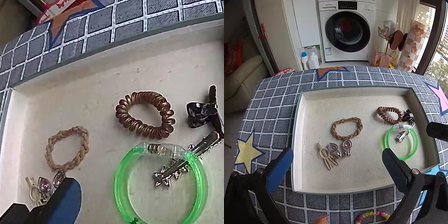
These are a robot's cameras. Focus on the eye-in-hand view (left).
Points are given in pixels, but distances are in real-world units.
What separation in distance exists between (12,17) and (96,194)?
124.1cm

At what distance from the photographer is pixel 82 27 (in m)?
0.333

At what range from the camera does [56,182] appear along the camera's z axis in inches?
10.09

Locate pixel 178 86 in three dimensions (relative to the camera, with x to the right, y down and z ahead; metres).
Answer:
(0.059, -0.023, 0.219)

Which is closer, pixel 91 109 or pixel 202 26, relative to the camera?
pixel 202 26

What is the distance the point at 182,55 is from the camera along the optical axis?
23.0 cm

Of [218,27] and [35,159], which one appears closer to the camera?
[218,27]

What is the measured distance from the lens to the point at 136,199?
20.5 centimetres

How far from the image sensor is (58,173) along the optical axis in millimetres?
259

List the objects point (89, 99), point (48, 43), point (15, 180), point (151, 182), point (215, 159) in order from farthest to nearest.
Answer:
1. point (48, 43)
2. point (15, 180)
3. point (89, 99)
4. point (151, 182)
5. point (215, 159)

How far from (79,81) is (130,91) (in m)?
0.076

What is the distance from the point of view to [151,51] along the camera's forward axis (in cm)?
24.1

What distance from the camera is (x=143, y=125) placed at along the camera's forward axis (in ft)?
0.701

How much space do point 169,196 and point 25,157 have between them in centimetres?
19.7

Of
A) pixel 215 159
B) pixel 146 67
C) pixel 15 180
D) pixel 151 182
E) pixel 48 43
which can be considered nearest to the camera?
pixel 215 159

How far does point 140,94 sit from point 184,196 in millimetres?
98

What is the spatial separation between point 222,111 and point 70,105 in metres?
0.168

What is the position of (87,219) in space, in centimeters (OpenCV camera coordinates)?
(-2.6, 10.0, 22.5)

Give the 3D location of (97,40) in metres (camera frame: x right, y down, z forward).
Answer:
(-0.020, -0.088, 0.308)

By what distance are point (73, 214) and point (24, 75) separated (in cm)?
31.5

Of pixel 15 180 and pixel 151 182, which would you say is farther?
pixel 15 180

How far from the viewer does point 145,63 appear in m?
0.250

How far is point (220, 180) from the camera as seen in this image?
172 millimetres
